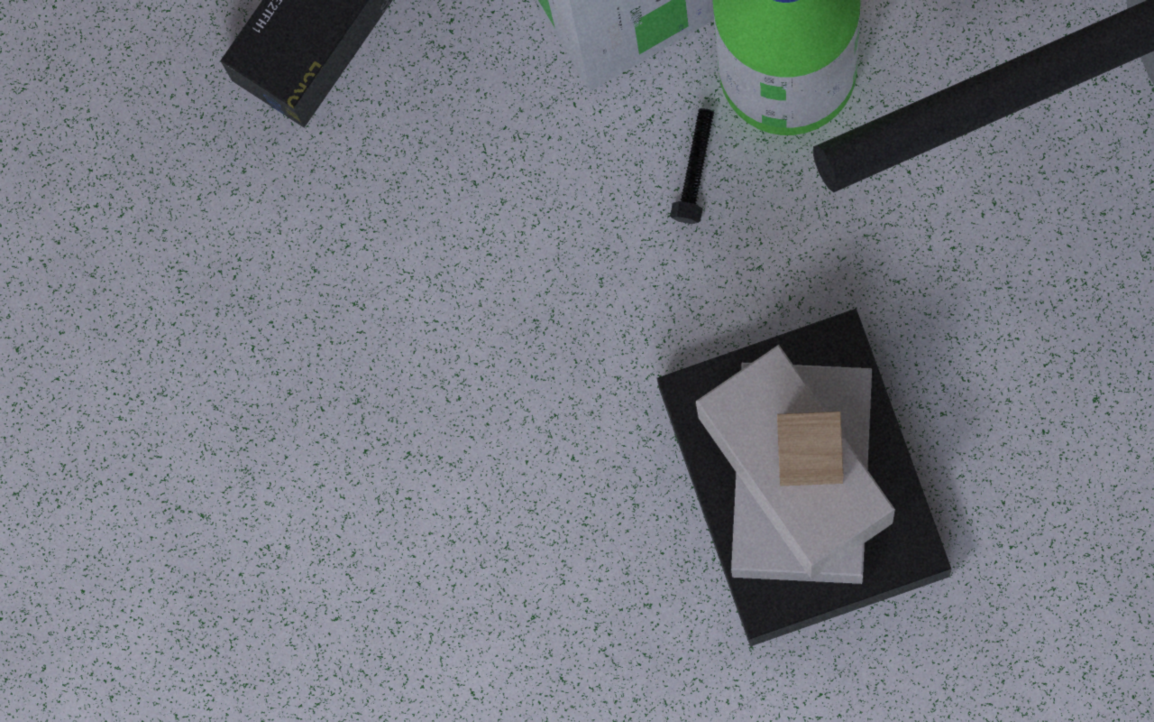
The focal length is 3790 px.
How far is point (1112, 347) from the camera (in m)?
1.732
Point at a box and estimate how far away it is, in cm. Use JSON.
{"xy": [754, 456], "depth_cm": 162.7}
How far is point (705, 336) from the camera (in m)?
1.744
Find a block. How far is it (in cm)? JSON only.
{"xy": [810, 448], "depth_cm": 159.9}
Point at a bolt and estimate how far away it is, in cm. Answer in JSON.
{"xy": [694, 171], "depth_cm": 174.9}
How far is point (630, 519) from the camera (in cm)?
173.1
